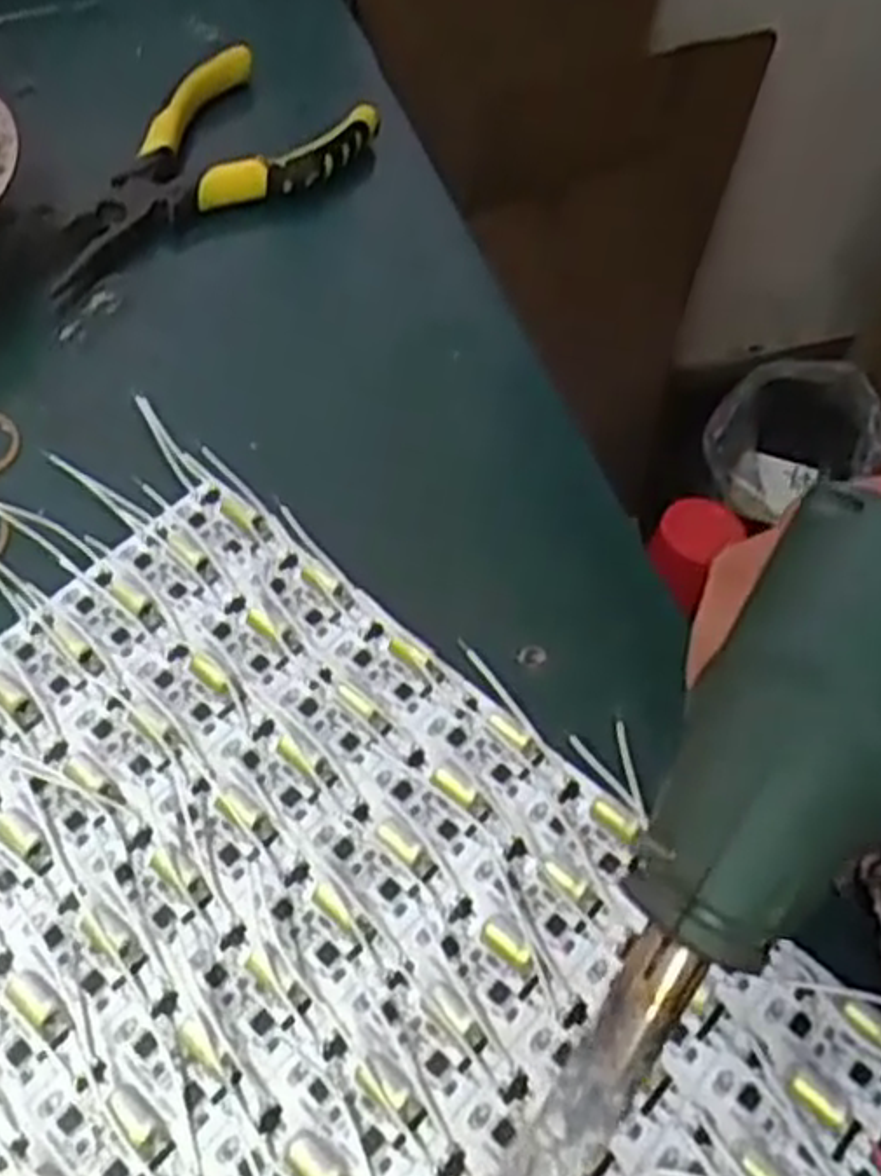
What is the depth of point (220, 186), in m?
0.42
